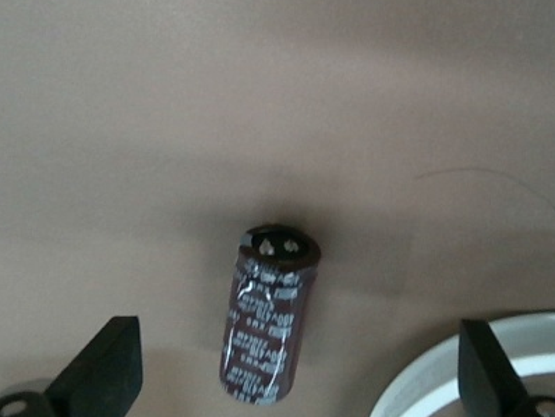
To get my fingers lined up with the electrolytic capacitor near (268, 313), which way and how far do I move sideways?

left 1.2 cm

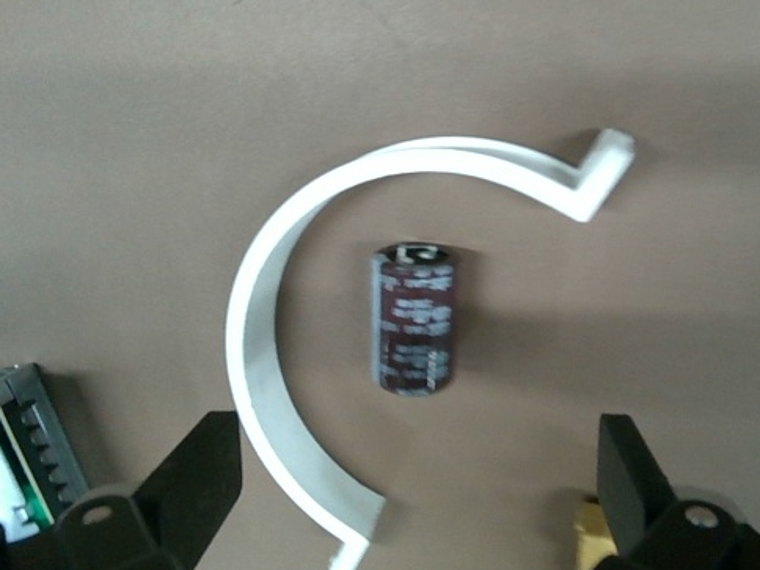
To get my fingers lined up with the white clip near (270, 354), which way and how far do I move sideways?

left 6.3 cm

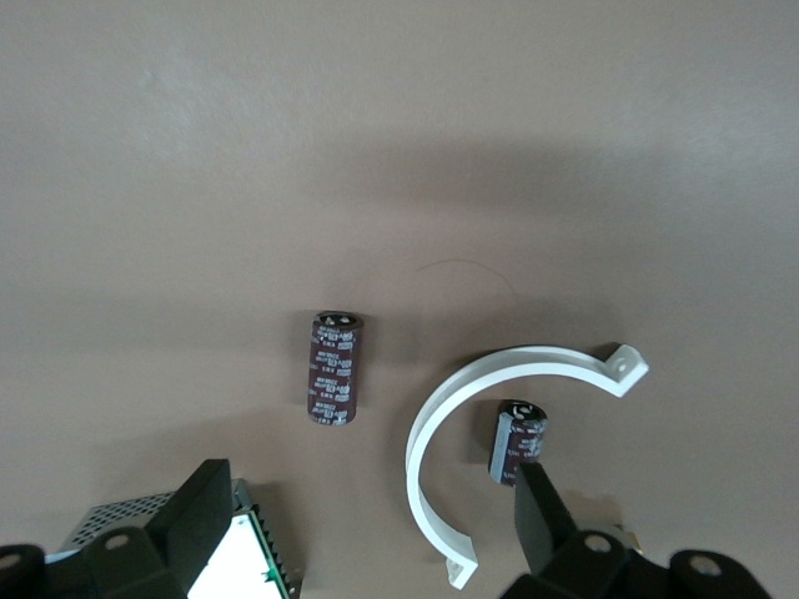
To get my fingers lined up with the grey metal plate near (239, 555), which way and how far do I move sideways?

left 9.1 cm

